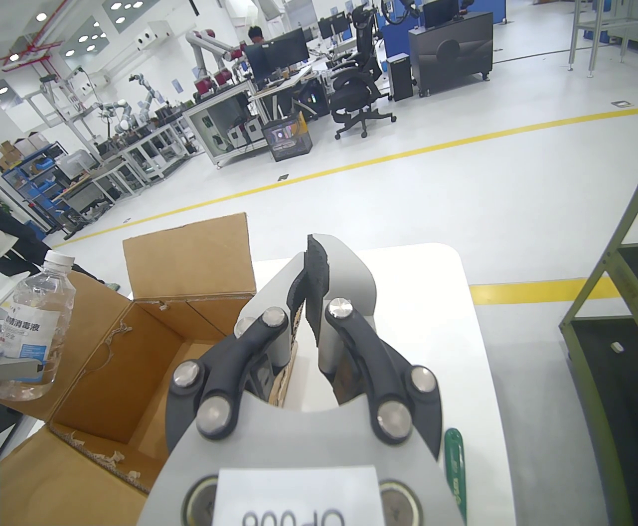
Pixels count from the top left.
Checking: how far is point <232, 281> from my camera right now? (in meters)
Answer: Point <232, 281> has a depth from the camera of 0.36 meters.
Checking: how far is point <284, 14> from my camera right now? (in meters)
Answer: Point <284, 14> has a depth from the camera of 4.77 meters.
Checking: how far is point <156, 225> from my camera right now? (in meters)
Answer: Point <156, 225> has a depth from the camera of 2.99 meters.
